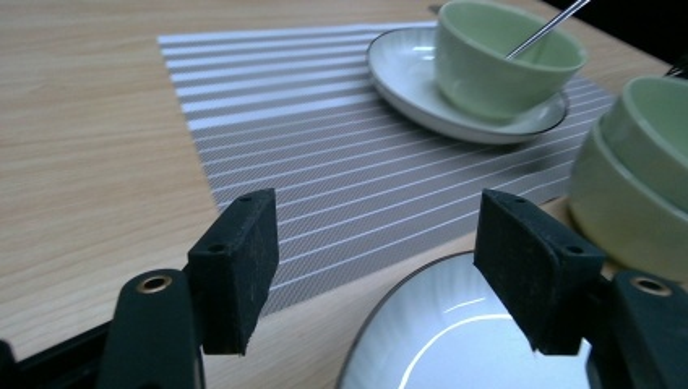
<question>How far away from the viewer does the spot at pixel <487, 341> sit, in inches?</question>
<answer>7 inches</answer>
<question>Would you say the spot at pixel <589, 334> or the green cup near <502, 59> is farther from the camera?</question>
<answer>The green cup near <502, 59></answer>
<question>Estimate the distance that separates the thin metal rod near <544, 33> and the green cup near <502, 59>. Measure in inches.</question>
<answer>4 inches</answer>
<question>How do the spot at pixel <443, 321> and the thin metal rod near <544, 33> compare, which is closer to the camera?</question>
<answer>The spot at pixel <443, 321></answer>
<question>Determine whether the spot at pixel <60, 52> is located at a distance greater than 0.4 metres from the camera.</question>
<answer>Nope</answer>
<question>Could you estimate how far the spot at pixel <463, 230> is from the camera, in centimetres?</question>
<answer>23 centimetres</answer>
